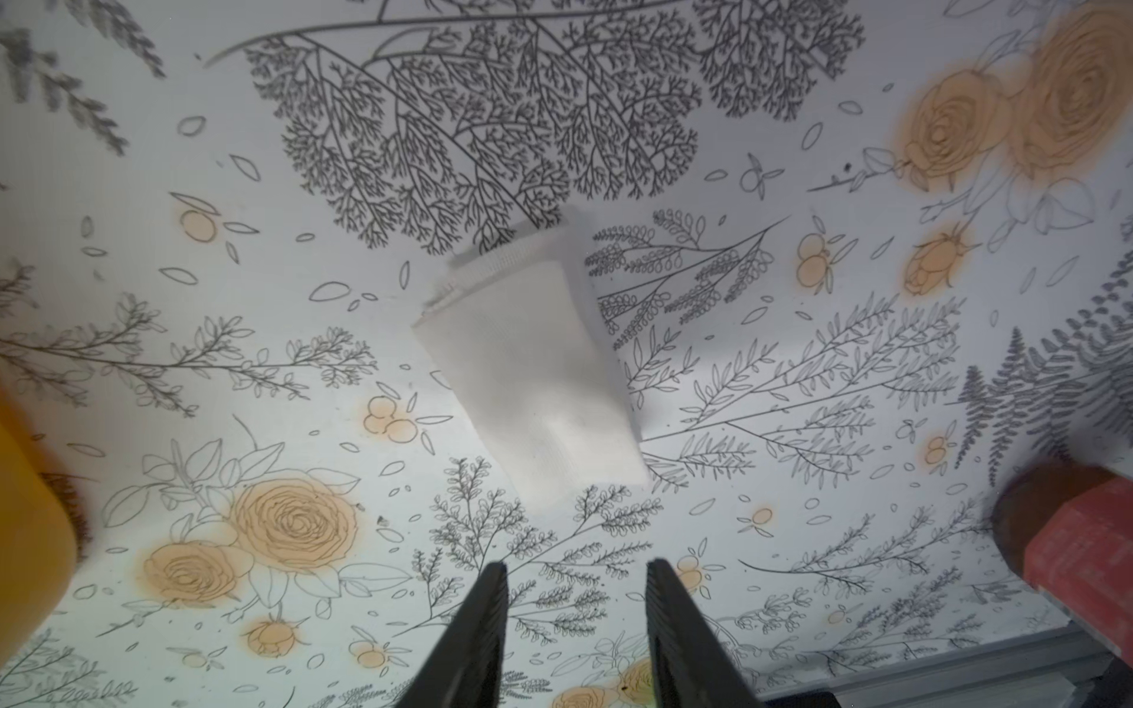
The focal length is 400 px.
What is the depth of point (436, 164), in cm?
10.3
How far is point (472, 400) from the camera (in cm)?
12.8
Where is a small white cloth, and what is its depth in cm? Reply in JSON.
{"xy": [509, 330], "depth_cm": 12.1}
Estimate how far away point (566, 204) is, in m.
0.111
